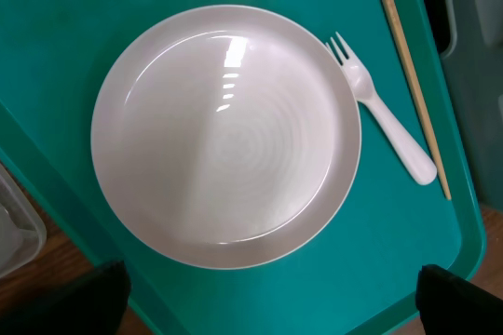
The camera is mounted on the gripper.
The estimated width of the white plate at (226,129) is 18.3 centimetres.
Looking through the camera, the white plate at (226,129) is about 22.3 centimetres away.
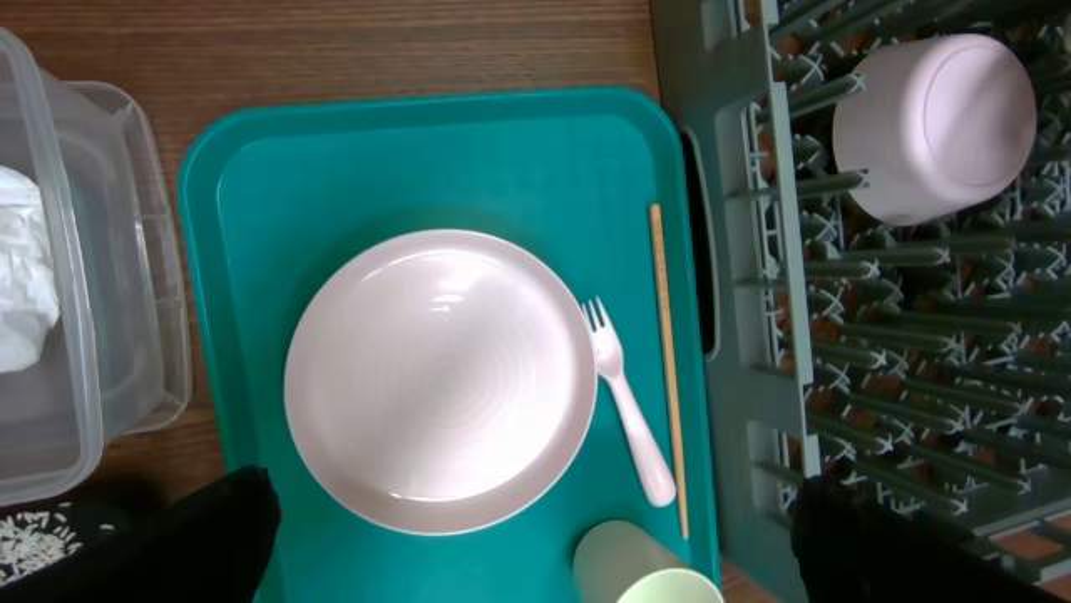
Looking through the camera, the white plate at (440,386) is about 34.4 centimetres away.
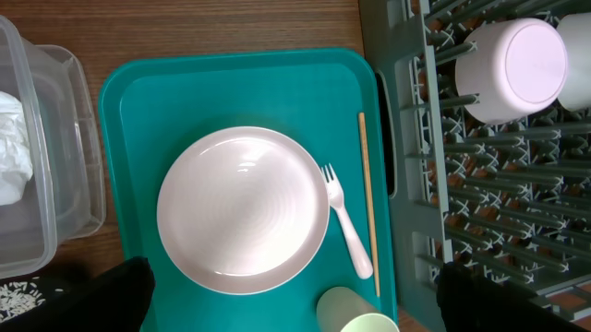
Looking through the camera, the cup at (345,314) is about 30.9 centimetres away.
